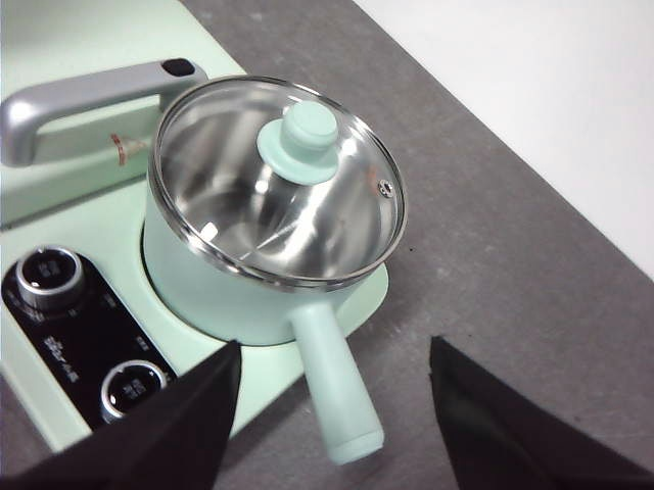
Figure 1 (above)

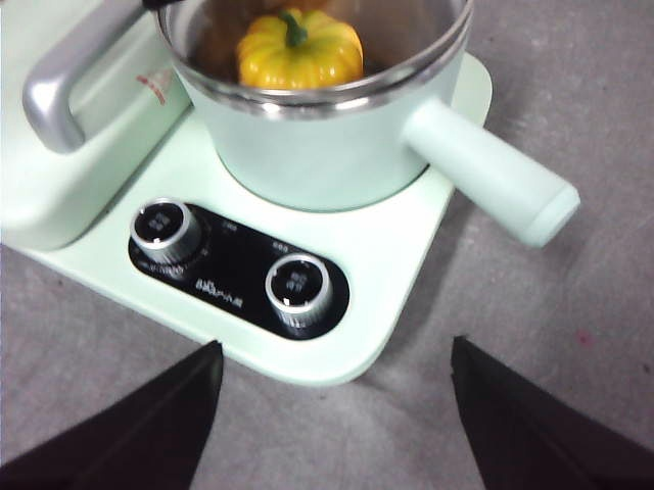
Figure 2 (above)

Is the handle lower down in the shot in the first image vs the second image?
Yes.
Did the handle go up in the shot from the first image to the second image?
Yes.
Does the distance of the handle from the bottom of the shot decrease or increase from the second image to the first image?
Decrease.
